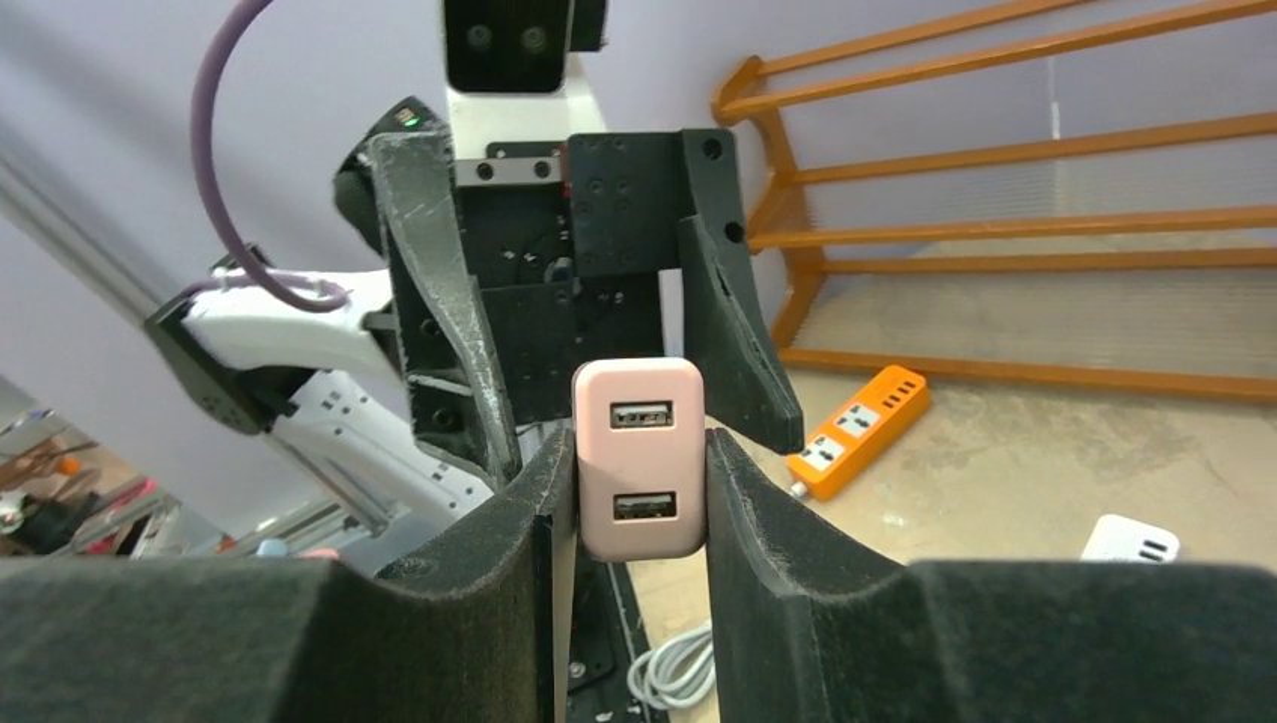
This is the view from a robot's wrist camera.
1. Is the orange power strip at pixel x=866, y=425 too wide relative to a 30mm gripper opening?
Yes
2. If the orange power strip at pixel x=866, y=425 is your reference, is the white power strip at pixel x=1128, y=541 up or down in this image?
down
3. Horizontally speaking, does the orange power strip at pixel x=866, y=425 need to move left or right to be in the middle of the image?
left
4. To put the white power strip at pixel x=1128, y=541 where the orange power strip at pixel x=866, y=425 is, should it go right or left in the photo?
left
